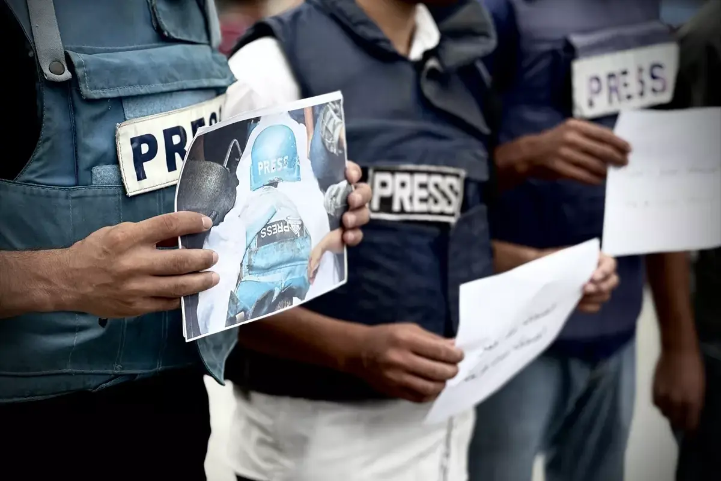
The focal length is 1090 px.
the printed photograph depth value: 1.18 m
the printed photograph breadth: 0.19 m
